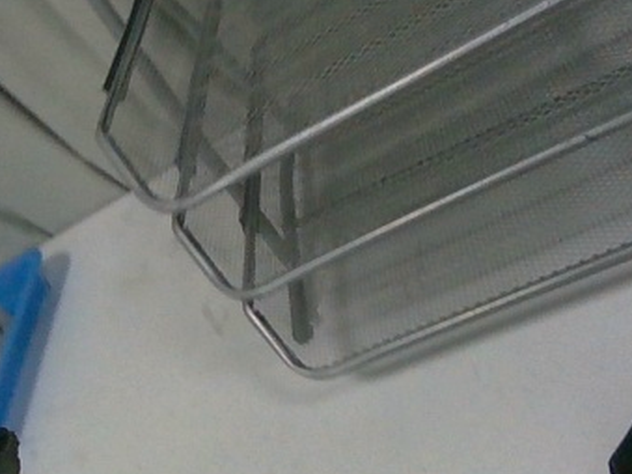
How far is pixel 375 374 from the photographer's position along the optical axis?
0.416 metres

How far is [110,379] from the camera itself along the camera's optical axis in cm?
55.1

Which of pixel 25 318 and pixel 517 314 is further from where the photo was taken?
pixel 25 318

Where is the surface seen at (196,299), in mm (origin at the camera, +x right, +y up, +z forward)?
(-91, -47, 555)

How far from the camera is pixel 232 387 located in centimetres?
47.4

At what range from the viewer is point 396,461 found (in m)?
0.372

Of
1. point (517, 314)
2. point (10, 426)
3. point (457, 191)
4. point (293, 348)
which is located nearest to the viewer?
point (457, 191)

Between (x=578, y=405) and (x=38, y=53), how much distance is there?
1.609ft

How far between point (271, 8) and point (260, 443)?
0.344 m

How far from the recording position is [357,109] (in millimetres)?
296

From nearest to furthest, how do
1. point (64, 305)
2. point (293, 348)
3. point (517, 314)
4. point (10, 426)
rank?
1. point (517, 314)
2. point (293, 348)
3. point (10, 426)
4. point (64, 305)

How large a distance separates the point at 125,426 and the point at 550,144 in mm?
340

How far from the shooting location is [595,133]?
312 mm

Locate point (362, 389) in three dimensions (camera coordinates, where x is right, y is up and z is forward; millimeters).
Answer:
(25, -84, 414)

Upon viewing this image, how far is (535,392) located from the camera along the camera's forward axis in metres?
0.358

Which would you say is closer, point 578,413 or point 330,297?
point 578,413

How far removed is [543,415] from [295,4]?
1.259 feet

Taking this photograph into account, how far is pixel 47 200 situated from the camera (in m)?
0.725

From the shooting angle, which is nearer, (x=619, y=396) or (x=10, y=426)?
(x=619, y=396)

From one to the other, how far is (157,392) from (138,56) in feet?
0.768

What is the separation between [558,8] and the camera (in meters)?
0.276

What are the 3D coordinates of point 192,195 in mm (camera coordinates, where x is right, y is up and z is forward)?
(-56, 19, 335)

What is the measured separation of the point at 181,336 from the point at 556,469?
0.291 metres
